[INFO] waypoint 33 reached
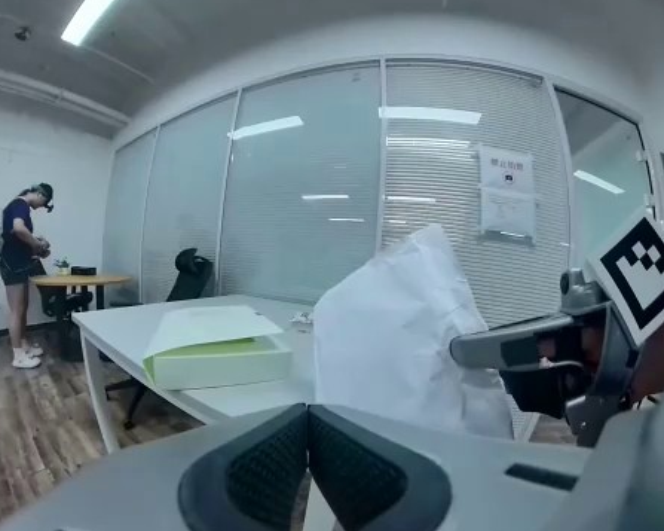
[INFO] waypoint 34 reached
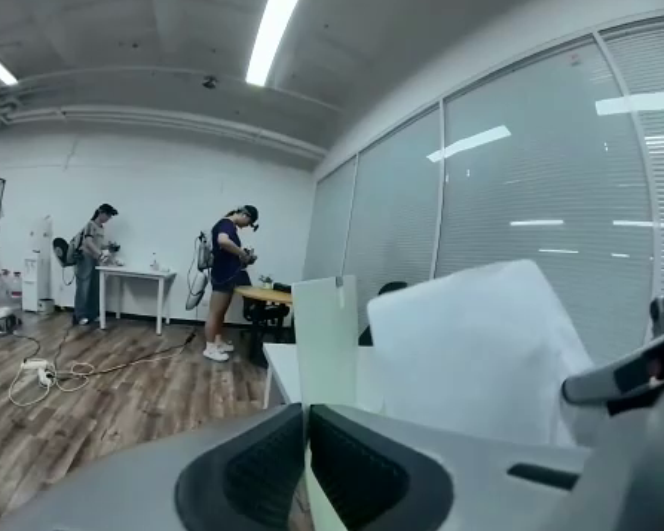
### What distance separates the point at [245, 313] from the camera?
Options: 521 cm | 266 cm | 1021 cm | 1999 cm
266 cm

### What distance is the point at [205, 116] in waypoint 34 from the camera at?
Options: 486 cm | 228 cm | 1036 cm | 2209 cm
228 cm

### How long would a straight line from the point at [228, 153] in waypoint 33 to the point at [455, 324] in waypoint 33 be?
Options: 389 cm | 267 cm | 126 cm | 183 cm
183 cm

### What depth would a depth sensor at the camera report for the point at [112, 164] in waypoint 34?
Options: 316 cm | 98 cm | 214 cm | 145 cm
214 cm

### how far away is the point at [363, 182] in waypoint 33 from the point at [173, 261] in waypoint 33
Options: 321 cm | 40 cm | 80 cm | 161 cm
161 cm

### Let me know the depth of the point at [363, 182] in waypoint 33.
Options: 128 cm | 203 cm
128 cm

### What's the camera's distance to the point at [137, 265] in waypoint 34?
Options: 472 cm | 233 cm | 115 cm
233 cm

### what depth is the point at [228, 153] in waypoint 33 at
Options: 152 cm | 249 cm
152 cm

